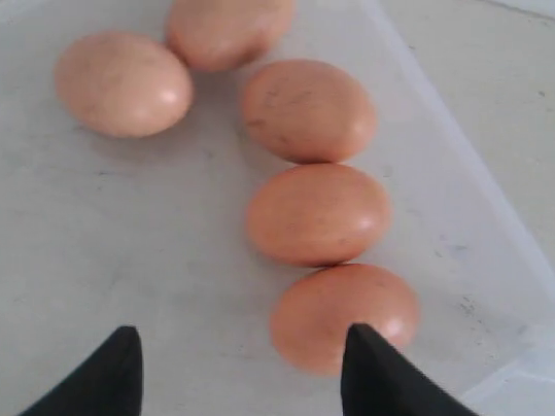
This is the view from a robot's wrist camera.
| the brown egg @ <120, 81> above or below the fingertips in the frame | above |
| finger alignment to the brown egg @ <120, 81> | 47 mm to the left / 55 mm up |
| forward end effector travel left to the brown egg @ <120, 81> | 103 mm |
